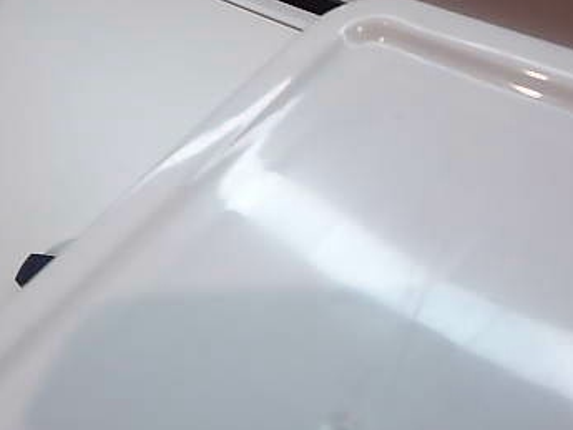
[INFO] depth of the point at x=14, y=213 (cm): 39.2
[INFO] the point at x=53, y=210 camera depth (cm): 38.6
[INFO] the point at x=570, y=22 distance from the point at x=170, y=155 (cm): 20.5
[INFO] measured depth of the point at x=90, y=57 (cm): 46.6
